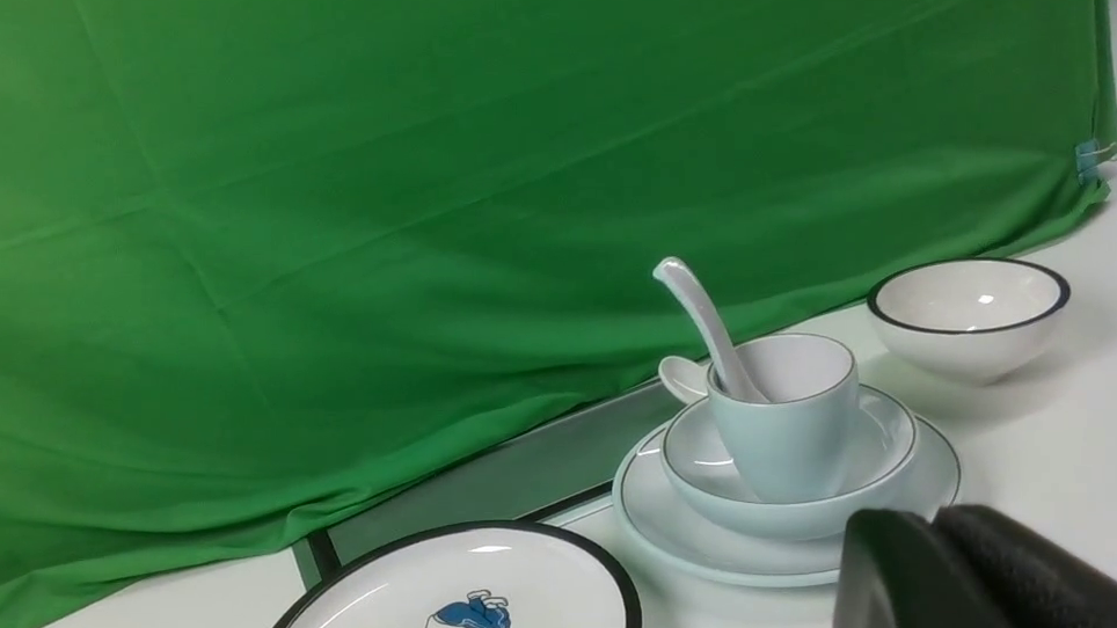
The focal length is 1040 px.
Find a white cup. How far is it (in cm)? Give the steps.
Location: (787, 432)
Opposite edges: (714, 418), (855, 418)
Span in pixels = 855 - 714 = 141 px
Physical span ≈ 6.7 cm
Distance = focal length × physical span / span in pixels = 1040 × 6.7 / 141 = 49.4 cm
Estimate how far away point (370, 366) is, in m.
0.660
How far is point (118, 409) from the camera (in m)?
0.618
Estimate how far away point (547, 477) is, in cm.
64.1
